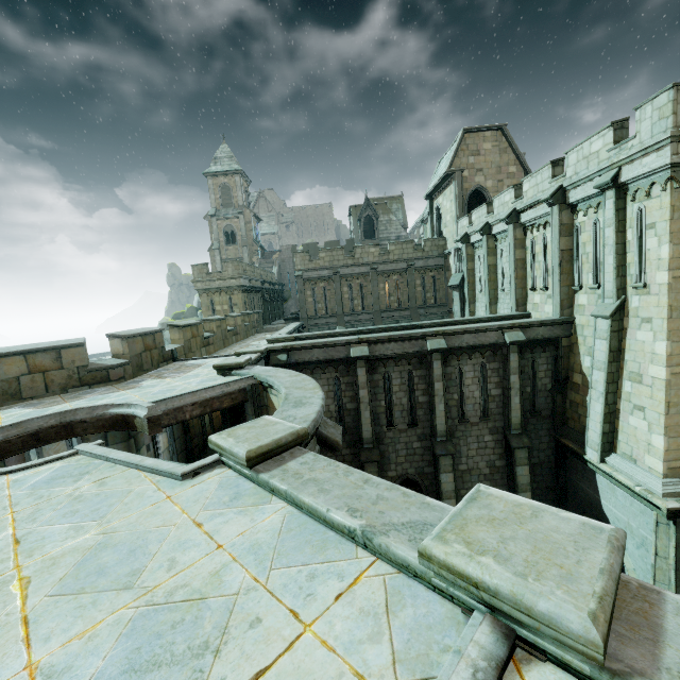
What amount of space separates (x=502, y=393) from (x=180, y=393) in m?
13.0

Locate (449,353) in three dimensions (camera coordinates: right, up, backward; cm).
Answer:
(477, -58, -1473)

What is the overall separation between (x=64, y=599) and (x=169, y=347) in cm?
1270

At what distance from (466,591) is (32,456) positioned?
2487 inches

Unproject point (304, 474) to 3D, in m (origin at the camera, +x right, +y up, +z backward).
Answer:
(-0.39, -1.46, -3.68)

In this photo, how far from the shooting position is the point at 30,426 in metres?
7.38

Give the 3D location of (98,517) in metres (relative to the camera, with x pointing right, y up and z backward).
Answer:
(-2.51, -1.85, -3.53)

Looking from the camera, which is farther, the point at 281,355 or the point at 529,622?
the point at 281,355

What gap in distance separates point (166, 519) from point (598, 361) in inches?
564

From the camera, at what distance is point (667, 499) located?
10133 mm

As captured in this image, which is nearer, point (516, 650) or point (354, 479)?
point (516, 650)

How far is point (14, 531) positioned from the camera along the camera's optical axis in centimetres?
343

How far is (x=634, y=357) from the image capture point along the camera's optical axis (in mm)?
11391

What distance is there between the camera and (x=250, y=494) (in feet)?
12.1

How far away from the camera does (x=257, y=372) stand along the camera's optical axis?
959cm

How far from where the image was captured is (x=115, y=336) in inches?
432

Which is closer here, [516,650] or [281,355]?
[516,650]

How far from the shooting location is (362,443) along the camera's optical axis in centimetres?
1477

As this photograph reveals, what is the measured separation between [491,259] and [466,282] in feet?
11.8

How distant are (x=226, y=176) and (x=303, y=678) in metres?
57.0

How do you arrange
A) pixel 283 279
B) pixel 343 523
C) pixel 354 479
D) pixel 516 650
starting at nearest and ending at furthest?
pixel 516 650
pixel 343 523
pixel 354 479
pixel 283 279

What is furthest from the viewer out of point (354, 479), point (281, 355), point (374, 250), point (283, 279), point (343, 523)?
point (283, 279)

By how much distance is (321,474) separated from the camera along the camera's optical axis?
12.0 ft
